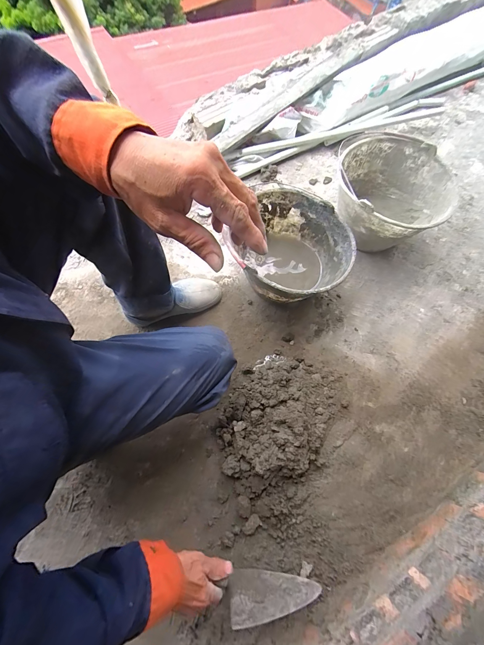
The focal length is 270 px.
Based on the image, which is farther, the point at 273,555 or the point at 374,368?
the point at 374,368

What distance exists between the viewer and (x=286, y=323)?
2.258ft

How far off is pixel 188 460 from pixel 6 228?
0.532 metres

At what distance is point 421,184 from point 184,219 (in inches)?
28.55

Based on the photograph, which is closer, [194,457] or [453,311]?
[194,457]

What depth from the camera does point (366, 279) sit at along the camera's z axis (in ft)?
2.361

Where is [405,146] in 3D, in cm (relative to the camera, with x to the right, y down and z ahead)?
(39.1, -42.2, 64.4)

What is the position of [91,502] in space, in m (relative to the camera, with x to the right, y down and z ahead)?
(-0.324, 0.387, 0.578)

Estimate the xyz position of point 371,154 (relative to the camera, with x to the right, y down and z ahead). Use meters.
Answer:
(0.328, -0.426, 0.683)

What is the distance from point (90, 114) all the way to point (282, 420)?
544mm

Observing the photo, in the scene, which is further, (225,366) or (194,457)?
(194,457)

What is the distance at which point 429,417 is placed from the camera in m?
0.612

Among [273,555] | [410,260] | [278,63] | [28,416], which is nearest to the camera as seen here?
[28,416]

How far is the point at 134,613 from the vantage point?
0.335 meters

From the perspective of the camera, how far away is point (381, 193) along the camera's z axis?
0.763 meters

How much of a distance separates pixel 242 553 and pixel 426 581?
321 millimetres

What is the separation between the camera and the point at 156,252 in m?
0.499

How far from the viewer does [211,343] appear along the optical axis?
468mm

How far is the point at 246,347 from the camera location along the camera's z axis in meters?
0.677

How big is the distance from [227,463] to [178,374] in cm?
26.5

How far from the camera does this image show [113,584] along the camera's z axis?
352mm

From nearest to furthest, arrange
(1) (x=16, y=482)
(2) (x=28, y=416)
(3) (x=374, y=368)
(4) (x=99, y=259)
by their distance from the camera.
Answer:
1. (1) (x=16, y=482)
2. (2) (x=28, y=416)
3. (4) (x=99, y=259)
4. (3) (x=374, y=368)

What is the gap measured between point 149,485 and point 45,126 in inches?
24.96
